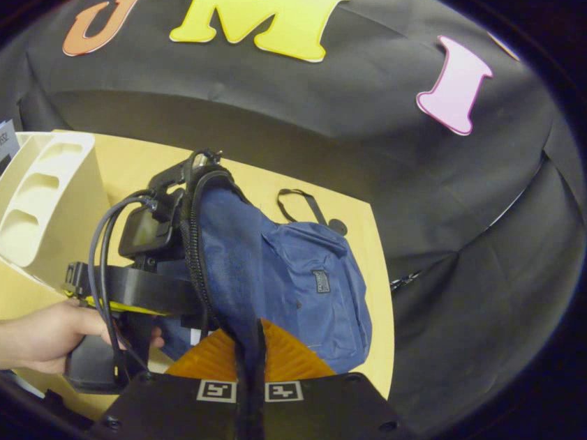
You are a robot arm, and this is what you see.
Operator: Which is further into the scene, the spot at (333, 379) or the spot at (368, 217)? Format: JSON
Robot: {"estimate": "spot at (368, 217)"}
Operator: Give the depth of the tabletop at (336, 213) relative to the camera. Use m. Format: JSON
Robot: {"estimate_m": 0.516}
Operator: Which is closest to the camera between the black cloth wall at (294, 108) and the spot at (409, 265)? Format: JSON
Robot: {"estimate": "black cloth wall at (294, 108)"}
